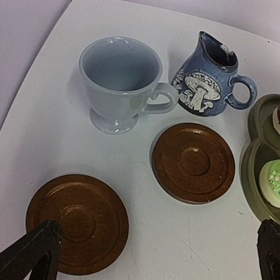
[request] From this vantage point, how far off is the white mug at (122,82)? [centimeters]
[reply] 28.7
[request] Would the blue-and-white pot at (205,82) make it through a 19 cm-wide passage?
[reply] yes
